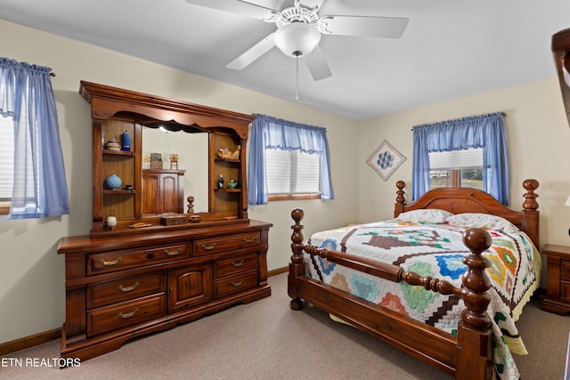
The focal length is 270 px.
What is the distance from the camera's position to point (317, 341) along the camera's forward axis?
224cm

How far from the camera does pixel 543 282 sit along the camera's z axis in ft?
10.2

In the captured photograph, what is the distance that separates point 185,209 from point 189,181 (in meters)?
0.30

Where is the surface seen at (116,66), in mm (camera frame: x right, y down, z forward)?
(-1601, -1174, 2572)

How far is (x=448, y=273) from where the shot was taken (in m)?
1.76

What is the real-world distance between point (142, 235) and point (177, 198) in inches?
22.9

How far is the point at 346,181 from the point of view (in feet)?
16.0

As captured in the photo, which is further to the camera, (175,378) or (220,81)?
(220,81)

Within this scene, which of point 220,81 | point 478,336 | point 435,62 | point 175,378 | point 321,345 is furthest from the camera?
point 220,81

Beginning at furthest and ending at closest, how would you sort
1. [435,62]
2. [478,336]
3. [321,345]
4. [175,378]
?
[435,62] → [321,345] → [175,378] → [478,336]

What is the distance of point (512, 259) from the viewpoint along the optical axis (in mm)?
2162

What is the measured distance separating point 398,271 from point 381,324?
44cm

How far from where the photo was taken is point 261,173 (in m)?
3.55

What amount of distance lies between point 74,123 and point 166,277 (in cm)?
158

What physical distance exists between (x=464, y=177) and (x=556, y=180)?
952 mm

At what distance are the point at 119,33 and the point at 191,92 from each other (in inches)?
35.0

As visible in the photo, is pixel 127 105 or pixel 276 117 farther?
pixel 276 117

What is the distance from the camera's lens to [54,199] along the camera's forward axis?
221 centimetres

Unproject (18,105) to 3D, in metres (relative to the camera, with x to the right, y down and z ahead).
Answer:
(-2.04, -0.65, 2.08)

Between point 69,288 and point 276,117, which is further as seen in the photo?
point 276,117

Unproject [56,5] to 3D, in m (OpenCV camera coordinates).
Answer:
(-1.62, -1.31, 1.92)

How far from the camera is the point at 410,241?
239 centimetres

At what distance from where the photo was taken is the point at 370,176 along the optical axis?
489 cm
